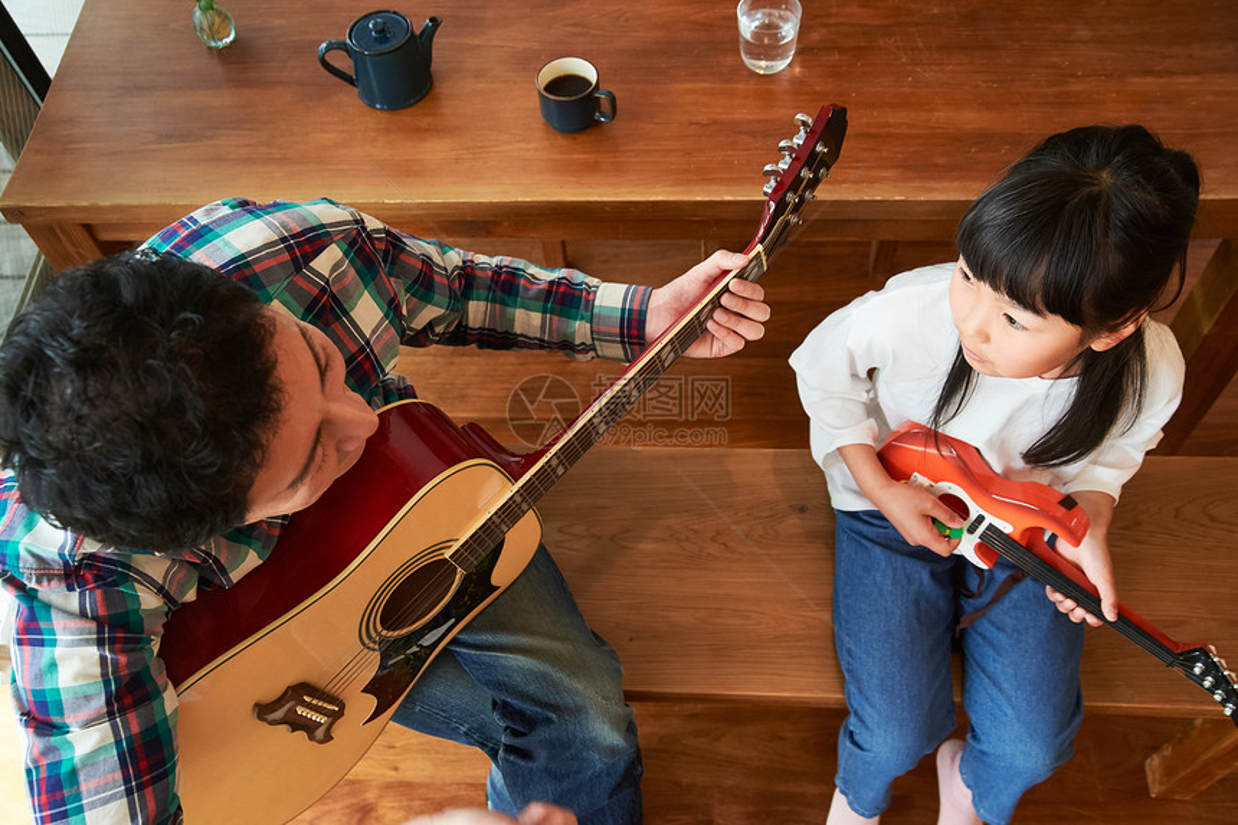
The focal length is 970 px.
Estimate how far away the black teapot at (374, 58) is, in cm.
142.1
